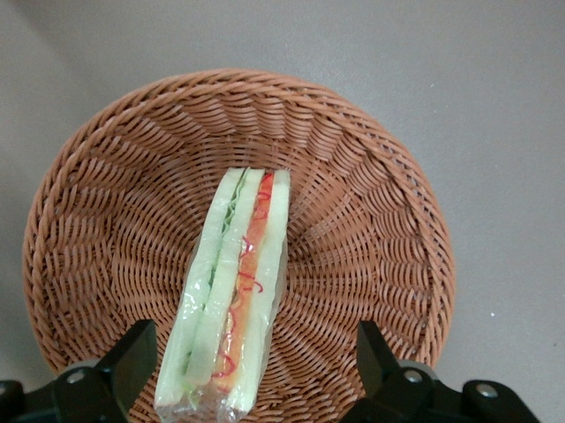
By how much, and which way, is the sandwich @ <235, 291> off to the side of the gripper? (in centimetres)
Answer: 1.5 cm left.
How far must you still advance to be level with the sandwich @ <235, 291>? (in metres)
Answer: 0.024 m.
